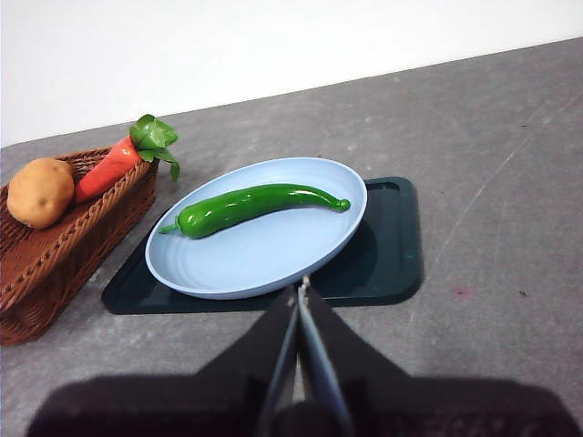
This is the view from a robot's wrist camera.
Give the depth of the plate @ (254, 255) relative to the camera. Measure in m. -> Roughly 0.355 meters.
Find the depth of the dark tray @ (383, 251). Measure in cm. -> 32.4 centimeters from the camera.
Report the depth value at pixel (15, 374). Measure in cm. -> 31.0 centimeters or so.
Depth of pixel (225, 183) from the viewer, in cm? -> It's 43.6 centimeters away.
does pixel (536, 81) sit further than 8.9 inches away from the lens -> Yes
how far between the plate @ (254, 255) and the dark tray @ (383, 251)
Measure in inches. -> It comes to 4.3 inches.
